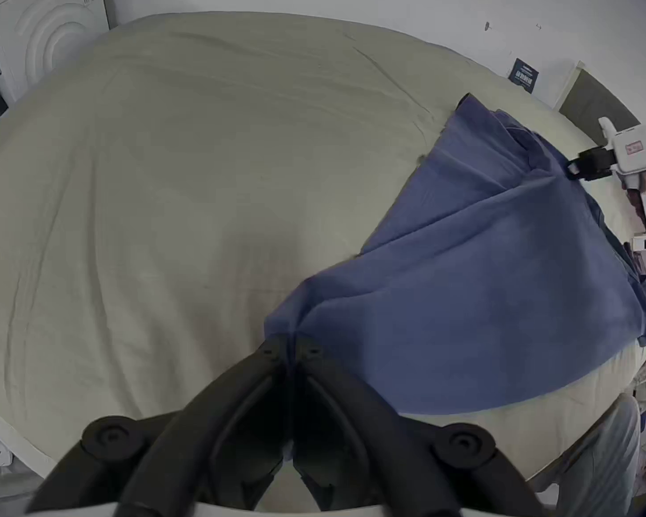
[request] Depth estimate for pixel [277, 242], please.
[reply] 15.0 centimeters.
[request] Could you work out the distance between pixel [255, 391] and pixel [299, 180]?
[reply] I get 14.3 centimeters.
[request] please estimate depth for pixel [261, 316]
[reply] That's 13.0 centimeters.
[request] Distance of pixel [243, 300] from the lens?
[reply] 13.2 centimeters or so.
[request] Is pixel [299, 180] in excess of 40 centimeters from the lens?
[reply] No.
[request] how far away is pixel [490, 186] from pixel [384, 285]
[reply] About 15.9 centimeters, straight-line.
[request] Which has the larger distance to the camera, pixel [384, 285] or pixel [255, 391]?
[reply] Pixel [384, 285] is farther.
